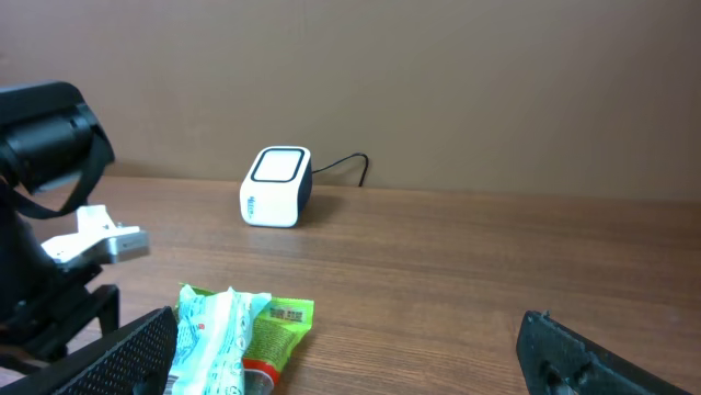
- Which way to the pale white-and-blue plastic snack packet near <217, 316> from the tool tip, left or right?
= left
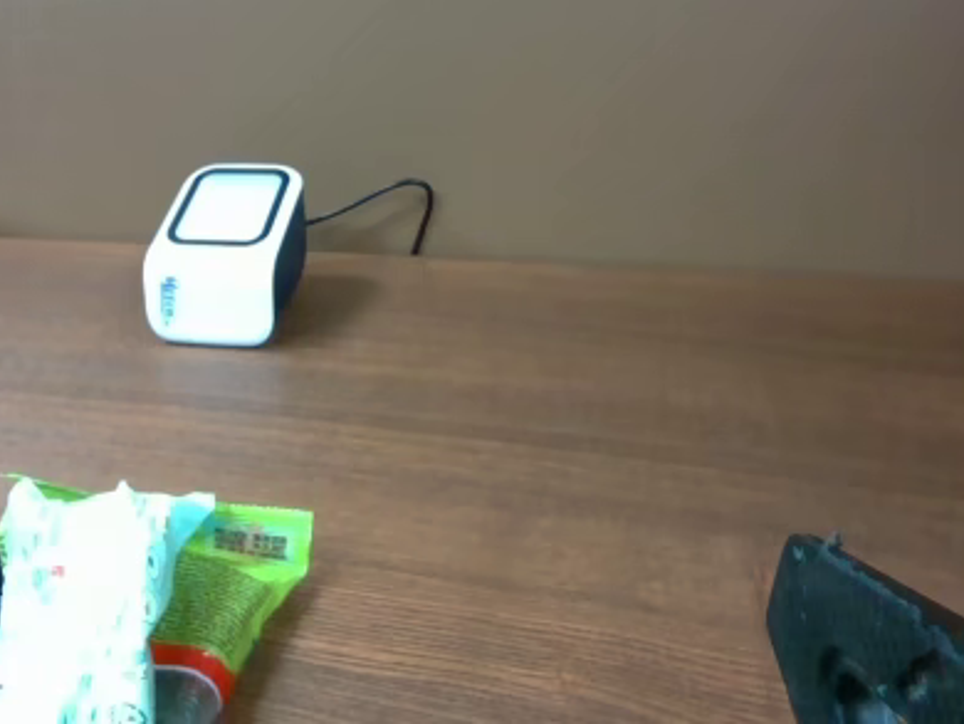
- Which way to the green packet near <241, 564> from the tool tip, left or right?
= left
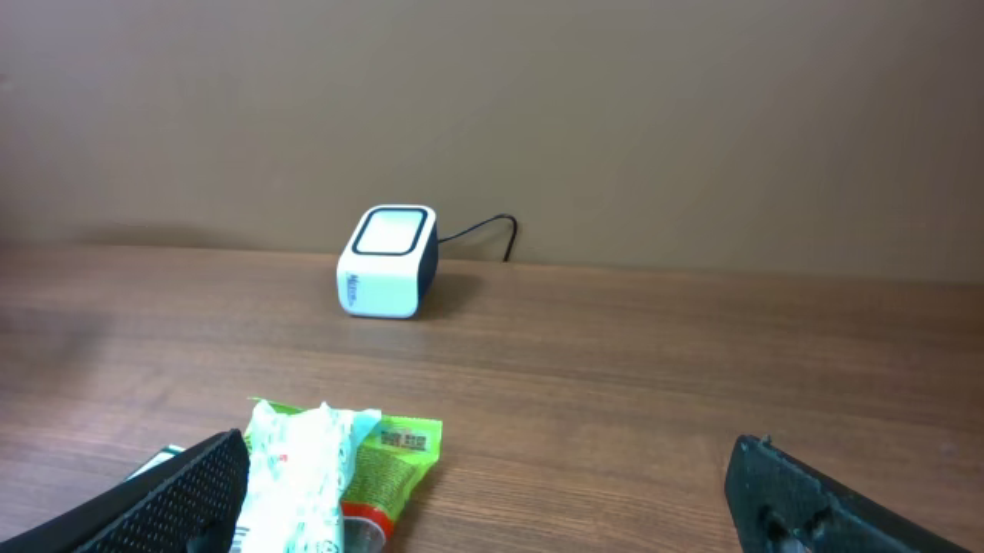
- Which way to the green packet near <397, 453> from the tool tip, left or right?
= left
